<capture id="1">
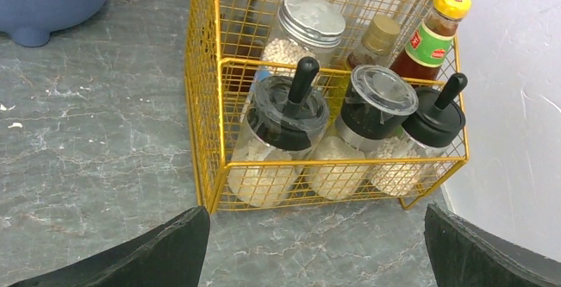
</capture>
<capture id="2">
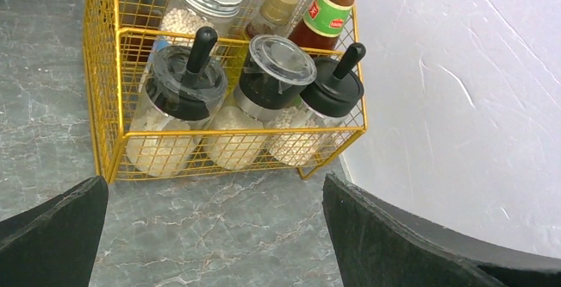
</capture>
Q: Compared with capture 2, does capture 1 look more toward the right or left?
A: Left.
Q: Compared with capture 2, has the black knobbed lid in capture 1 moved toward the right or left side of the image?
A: Right.
